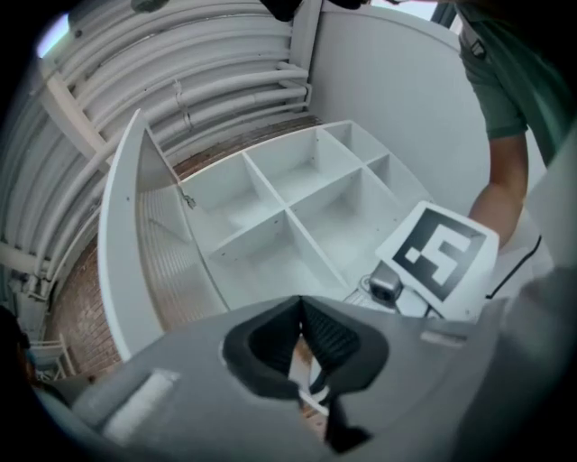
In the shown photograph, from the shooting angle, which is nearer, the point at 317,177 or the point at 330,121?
the point at 317,177

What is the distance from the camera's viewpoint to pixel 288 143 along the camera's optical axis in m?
0.600

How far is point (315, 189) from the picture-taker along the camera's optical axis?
0.458 meters

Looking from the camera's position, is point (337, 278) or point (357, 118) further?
point (357, 118)

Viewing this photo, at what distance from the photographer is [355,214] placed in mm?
708

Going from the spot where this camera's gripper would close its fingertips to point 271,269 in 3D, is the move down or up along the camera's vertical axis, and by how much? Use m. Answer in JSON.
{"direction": "down", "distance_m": 0.115}

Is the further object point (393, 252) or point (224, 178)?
point (224, 178)

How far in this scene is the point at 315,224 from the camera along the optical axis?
2.184ft

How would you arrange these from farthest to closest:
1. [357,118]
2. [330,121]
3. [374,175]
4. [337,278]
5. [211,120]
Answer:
[330,121] > [357,118] > [211,120] > [374,175] > [337,278]

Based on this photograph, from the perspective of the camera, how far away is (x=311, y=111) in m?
1.185

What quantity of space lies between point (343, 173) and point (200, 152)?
1.086 metres

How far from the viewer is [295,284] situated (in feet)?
1.831

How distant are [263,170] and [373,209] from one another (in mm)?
581

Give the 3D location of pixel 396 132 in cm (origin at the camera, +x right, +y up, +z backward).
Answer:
(74.4, 69.7, -69.3)

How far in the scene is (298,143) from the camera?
2.071ft

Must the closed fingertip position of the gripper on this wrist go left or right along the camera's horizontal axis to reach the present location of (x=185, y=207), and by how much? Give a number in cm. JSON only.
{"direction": "left", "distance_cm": 34.5}

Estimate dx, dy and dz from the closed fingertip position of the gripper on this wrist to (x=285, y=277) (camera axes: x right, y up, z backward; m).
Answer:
(-0.032, -0.149, -0.455)

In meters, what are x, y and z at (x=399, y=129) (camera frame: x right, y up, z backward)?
(0.754, 0.701, -0.660)

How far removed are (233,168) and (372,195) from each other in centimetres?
62.5

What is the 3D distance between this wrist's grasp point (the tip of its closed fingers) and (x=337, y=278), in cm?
28.9

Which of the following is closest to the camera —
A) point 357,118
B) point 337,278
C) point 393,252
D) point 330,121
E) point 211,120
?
point 393,252

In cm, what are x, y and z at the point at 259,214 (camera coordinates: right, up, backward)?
(-15.6, 7.9, -65.4)

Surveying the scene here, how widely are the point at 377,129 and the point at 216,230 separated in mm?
1295

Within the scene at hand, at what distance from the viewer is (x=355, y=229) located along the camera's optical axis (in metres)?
0.677

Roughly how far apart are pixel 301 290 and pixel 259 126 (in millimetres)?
1316

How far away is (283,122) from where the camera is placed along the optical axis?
1080 mm

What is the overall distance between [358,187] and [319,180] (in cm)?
24.4
